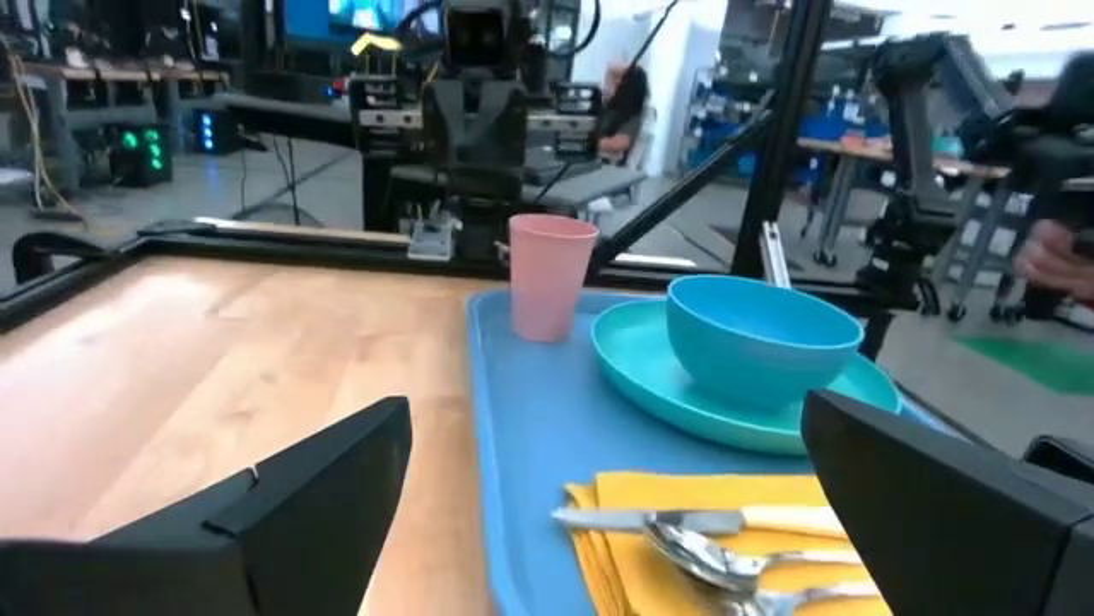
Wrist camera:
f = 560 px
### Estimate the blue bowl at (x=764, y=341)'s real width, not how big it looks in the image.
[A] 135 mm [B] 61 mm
A

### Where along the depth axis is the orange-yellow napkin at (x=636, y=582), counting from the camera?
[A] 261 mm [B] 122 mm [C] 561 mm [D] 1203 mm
A

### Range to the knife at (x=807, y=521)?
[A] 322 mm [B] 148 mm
A

